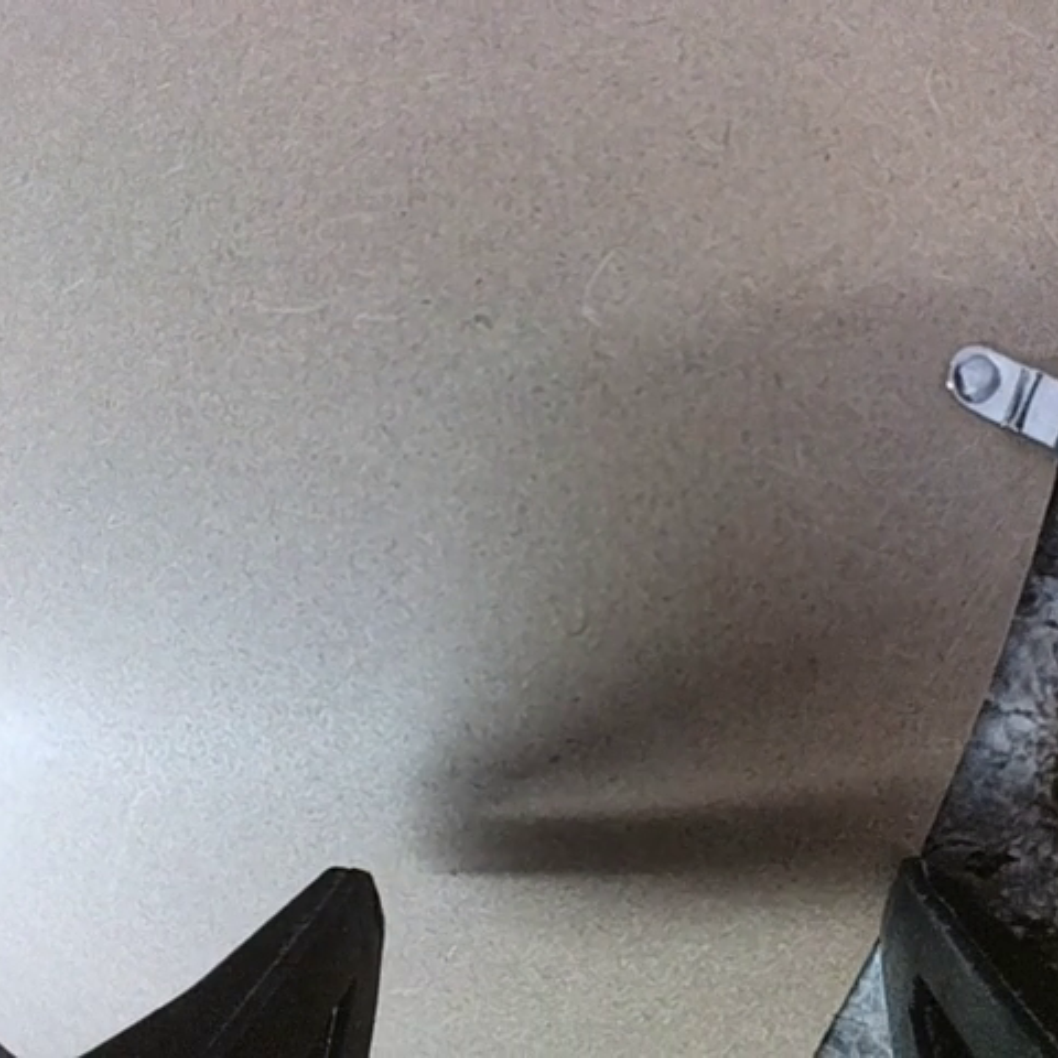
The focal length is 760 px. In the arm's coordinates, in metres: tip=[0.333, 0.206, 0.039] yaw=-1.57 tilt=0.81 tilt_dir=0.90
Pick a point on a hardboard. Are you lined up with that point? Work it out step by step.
Hardboard: pixel (481, 505)
Where the gripper would land if it went straight down: (665, 895)
Offset right in the image: about -0.018 m
Offset up in the image: about 0.055 m
Image right, in the arm's axes = (cos(yaw), sin(yaw)) = (cos(-1.57), sin(-1.57)) = (0.001, -1.000)
Image up, in the arm's axes = (-sin(yaw), cos(yaw)) = (1.000, 0.001)
Move = offset right * image right + offset up * image up = -0.018 * (0.001, -1.000) + 0.055 * (1.000, 0.001) = (0.055, 0.018) m
New position = tip + move = (0.333, 0.206) + (0.055, 0.018) = (0.388, 0.224) m
Distance to move = sqrt(0.055^2 + 0.018^2) = 0.058 m
Lined up (within 0.02 m)? 0.058 >= 0.02, so no
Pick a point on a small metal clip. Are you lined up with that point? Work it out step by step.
Small metal clip: pixel (1019, 397)
Where the gripper would land if it went straight down: (665, 895)
Offset right in the image: about 0.044 m
Offset up in the image: about 0.067 m
Image right, in the arm's axes = (cos(yaw), sin(yaw)) = (cos(-1.57), sin(-1.57)) = (0.001, -1.000)
Image up, in the arm's axes = (-sin(yaw), cos(yaw)) = (1.000, 0.001)
Move = offset right * image right + offset up * image up = 0.044 * (0.001, -1.000) + 0.067 * (1.000, 0.001) = (0.067, -0.044) m
New position = tip + move = (0.333, 0.206) + (0.067, -0.044) = (0.400, 0.162) m
Distance to move = sqrt(0.067^2 + (-0.044)^2) = 0.080 m
Lined up (within 0.02 m)? 0.080 >= 0.02, so no
